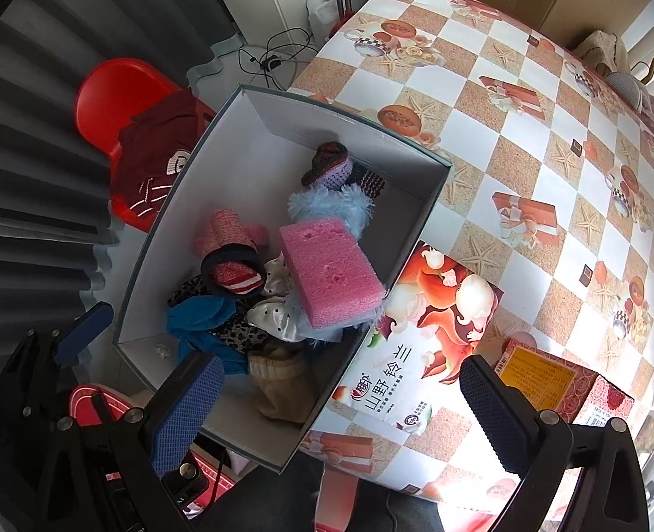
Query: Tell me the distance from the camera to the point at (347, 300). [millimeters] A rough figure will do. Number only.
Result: 160
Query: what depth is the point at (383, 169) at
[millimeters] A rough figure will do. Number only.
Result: 265
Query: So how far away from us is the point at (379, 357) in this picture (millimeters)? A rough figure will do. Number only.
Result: 219
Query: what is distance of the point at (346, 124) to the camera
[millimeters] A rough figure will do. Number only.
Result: 218
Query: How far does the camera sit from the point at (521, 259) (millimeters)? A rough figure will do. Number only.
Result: 264
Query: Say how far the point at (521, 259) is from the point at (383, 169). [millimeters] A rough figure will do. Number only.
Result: 182
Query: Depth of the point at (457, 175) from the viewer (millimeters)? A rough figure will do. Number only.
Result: 280
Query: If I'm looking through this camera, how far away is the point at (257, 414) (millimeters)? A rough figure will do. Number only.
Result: 262
